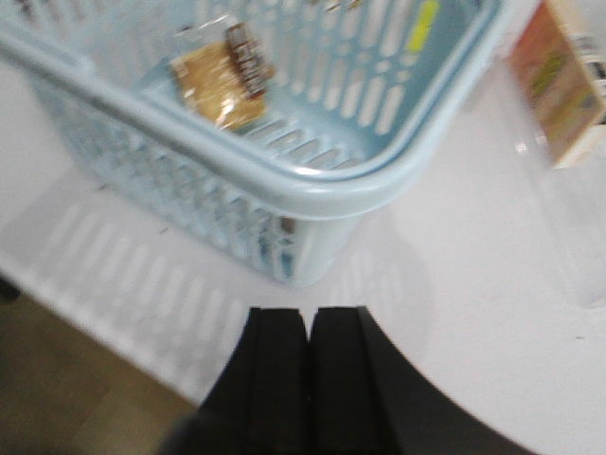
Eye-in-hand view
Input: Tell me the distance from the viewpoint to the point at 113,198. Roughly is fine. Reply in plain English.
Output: Roughly 42 centimeters.
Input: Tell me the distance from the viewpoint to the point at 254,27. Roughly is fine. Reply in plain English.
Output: Roughly 43 centimeters.
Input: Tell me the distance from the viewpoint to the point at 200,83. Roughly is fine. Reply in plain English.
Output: Roughly 41 centimeters.
